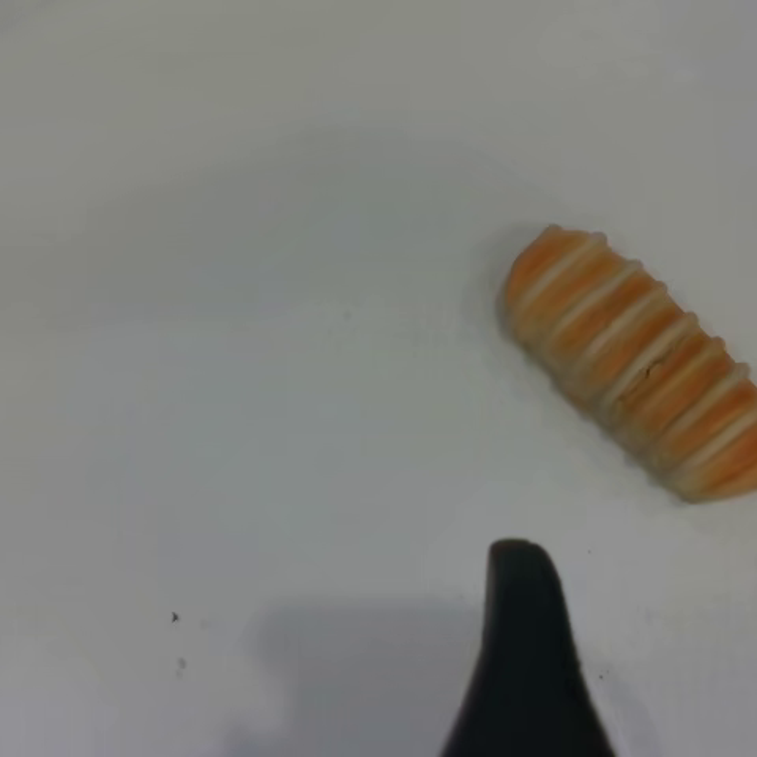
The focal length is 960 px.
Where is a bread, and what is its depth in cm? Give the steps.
Location: (644, 384)
Endpoints: (594, 420), (693, 314)
Size in the image = √((693 - 594)² + (420 - 314)²) = 145 px
Real size ≈ 6.4 cm
Depth = focal length × real size / size in the image = 960 × 6.4 / 145 = 42.4 cm
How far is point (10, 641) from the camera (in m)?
0.440
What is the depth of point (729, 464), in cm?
40.8
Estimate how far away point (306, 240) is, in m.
0.490
